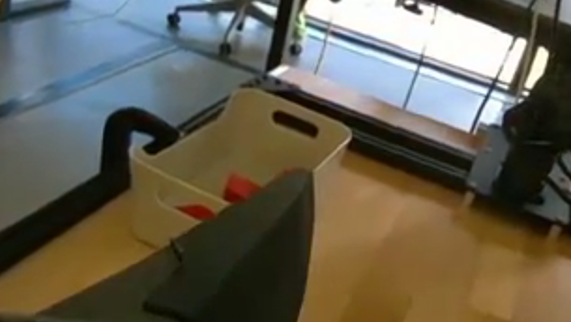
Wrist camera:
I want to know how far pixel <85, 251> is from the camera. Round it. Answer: 2 ft
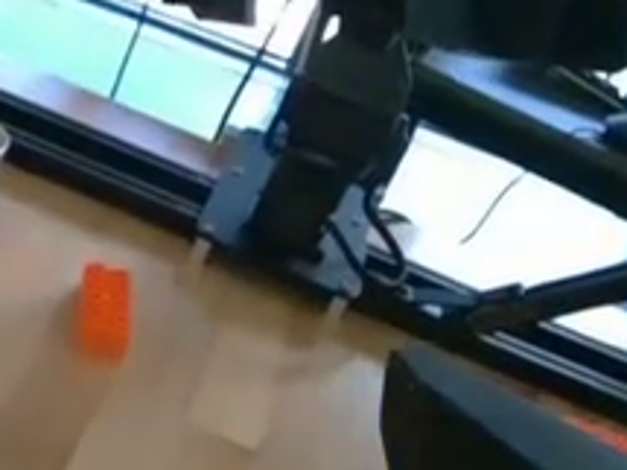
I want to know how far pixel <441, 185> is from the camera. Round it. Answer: 3 ft
